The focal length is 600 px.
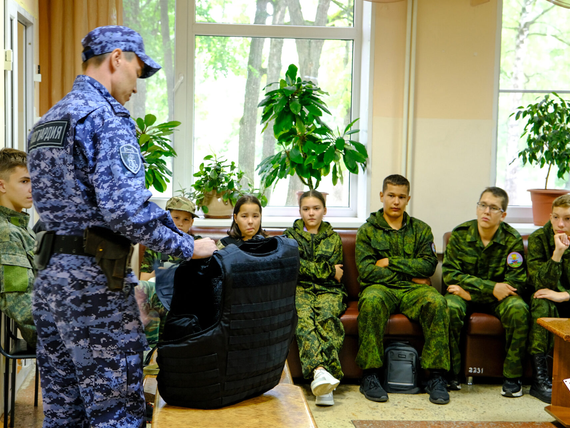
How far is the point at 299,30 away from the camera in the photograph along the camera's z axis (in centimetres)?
445

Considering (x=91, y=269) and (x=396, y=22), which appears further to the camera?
(x=396, y=22)

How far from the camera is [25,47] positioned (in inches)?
138

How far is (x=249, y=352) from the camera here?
1.73 m

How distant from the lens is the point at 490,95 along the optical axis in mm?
4297

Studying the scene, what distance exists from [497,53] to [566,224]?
5.26 ft

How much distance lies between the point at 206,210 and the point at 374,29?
1.76m

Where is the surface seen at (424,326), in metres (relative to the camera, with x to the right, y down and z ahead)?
(0.78, 0.62, 3.33)

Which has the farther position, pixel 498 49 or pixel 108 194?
pixel 498 49

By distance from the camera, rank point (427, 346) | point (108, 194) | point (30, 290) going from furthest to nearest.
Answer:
point (427, 346) → point (30, 290) → point (108, 194)

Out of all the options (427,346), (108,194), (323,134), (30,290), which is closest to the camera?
(108,194)

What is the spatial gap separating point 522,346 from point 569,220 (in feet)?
2.50

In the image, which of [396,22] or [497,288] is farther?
[396,22]

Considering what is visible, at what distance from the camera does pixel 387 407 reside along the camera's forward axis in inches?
121

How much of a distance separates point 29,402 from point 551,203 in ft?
11.6

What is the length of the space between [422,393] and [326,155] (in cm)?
157

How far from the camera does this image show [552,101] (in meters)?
4.10

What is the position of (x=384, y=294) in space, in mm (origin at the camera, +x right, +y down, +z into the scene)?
(564, 457, 3413)

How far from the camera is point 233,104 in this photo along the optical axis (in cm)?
451

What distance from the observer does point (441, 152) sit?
4.26 metres

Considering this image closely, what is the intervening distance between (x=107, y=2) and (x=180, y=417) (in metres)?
2.99

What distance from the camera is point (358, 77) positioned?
454 centimetres

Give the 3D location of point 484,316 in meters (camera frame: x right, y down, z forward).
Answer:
(1.14, 0.59, 3.41)
